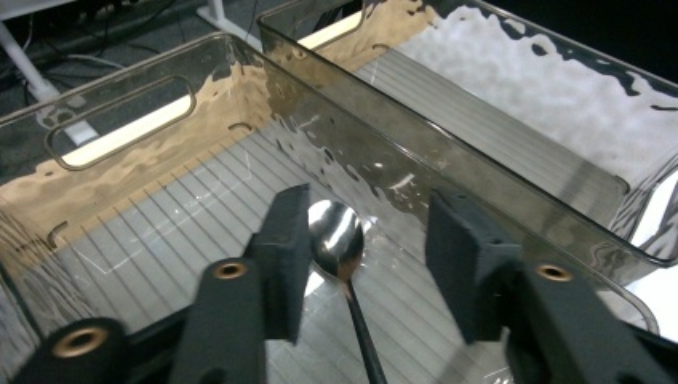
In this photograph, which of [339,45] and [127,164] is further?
[339,45]

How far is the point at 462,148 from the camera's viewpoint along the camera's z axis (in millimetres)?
169

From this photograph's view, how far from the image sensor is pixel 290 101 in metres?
0.220

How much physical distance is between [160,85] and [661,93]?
312 mm

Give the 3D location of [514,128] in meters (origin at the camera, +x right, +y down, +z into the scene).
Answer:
(0.148, -0.054, 0.293)

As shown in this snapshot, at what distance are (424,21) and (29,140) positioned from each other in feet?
0.982

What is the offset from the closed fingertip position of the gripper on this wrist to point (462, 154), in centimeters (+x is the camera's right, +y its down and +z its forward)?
(5.1, -2.6, 5.6)

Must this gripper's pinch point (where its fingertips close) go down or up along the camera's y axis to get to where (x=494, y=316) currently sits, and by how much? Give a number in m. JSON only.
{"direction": "down", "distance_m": 0.020}

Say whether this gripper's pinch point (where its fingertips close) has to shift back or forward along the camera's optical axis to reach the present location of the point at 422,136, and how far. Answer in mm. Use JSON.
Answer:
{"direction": "forward", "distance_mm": 66}

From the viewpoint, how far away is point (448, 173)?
177 mm

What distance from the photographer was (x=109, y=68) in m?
1.318

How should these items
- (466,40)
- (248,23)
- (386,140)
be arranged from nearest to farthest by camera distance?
(386,140) < (466,40) < (248,23)

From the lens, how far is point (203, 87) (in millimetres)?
231

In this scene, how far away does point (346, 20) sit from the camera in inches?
12.32

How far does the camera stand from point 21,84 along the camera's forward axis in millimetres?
1262

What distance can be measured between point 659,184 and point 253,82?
269 millimetres

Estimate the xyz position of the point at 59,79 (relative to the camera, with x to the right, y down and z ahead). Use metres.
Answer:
(-1.029, -0.416, 1.269)

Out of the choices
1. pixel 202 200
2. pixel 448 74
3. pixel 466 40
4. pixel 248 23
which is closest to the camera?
pixel 202 200

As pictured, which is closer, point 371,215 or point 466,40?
point 371,215

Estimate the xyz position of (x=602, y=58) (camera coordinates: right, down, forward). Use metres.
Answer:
(0.180, -0.091, 0.235)

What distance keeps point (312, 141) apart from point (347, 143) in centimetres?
3.7

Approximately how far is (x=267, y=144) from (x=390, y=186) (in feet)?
0.356

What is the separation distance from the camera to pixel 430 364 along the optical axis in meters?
0.180

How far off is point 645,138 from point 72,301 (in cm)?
37.6

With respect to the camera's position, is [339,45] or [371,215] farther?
[339,45]

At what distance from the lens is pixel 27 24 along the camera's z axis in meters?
1.321

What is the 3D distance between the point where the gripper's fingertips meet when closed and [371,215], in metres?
0.116
